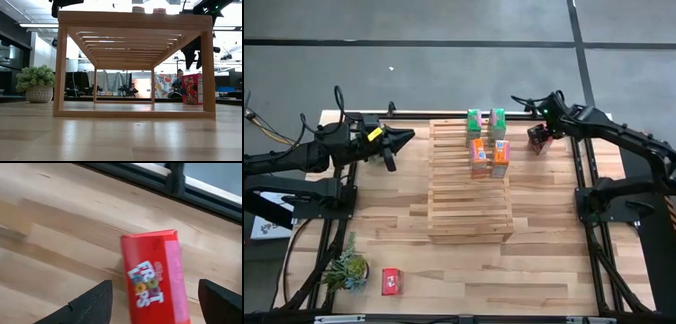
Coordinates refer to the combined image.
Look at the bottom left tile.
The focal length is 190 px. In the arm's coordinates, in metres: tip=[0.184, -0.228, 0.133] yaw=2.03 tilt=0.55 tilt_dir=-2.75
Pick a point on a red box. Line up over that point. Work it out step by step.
Red box: pixel (155, 284)
Going straight down, the gripper lands at: (153, 287)
Error right in the picture ≈ 0.001 m
Error up in the picture ≈ 0.002 m
Picture right, in the arm's axes = (cos(yaw), sin(yaw)) = (cos(2.03), sin(2.03)) = (-0.443, 0.896)
Picture up, in the arm's axes = (-sin(yaw), cos(yaw)) = (-0.896, -0.443)
Move = error right × picture right + error up × picture up = 0.001 × (-0.443, 0.896) + 0.002 × (-0.896, -0.443) = (-0.002, 0.000) m
Goal = tip + move = (0.184, -0.228) + (-0.002, 0.000) = (0.182, -0.228) m
Length of the move = √((-0.002)² + 0.000²) = 0.002 m
Lined up already (within 0.02 m)? 0.002 < 0.02, so yes
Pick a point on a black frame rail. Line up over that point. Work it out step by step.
Black frame rail: pixel (225, 206)
Going straight down, the gripper lands at: (153, 287)
Error right in the picture ≈ 0.117 m
Error up in the picture ≈ 0.114 m
Picture right, in the arm's axes = (cos(yaw), sin(yaw)) = (cos(2.03), sin(2.03)) = (-0.443, 0.896)
Picture up, in the arm's axes = (-sin(yaw), cos(yaw)) = (-0.896, -0.443)
Move = error right × picture right + error up × picture up = 0.117 × (-0.443, 0.896) + 0.114 × (-0.896, -0.443) = (-0.154, 0.054) m
Goal = tip + move = (0.184, -0.228) + (-0.154, 0.054) = (0.030, -0.174) m
Length of the move = √((-0.154)² + 0.054²) = 0.163 m
Lined up already (within 0.02 m)? 0.163 ≥ 0.02, so no
